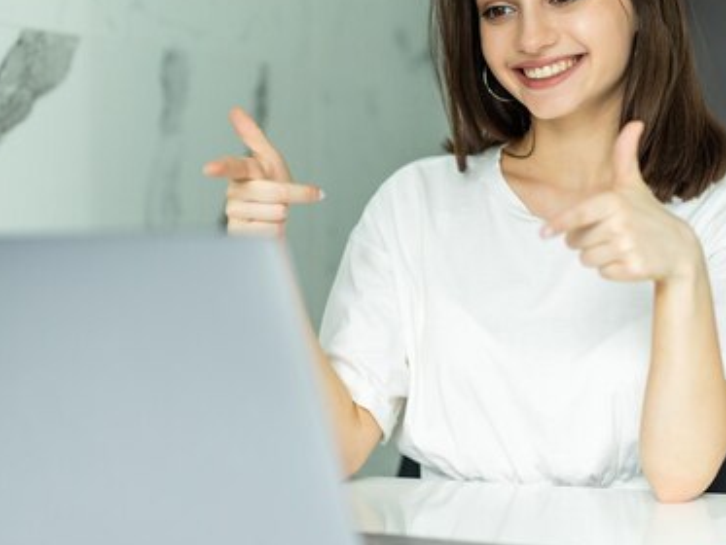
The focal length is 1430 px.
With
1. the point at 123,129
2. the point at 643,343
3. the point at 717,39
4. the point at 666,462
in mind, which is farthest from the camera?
the point at 717,39

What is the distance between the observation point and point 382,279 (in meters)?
1.79

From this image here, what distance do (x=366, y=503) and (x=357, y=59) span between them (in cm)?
175

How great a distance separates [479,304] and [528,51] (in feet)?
1.02

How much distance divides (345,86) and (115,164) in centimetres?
82

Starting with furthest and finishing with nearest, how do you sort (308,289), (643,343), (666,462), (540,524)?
(308,289), (643,343), (666,462), (540,524)

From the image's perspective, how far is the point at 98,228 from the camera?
208 cm

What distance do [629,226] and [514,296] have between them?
0.56 m

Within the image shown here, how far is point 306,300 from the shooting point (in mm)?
2683

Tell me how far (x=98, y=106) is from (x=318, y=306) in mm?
783

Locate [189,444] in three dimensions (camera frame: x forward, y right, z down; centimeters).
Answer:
(74, -9, 9)

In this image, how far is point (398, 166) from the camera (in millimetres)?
3132

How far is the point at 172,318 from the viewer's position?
0.71 m

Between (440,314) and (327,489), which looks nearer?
(327,489)

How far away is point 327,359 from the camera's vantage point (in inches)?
68.1

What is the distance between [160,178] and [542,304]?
74 cm

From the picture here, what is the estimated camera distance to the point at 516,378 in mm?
1674

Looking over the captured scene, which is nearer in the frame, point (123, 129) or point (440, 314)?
point (440, 314)

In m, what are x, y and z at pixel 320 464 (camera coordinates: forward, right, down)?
(0.70, -0.02, 0.09)

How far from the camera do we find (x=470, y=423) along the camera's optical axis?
1.69 m

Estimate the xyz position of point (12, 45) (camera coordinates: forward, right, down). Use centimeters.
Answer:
(188, -46, -30)

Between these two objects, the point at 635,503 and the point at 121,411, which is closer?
the point at 121,411

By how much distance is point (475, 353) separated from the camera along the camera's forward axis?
171 cm
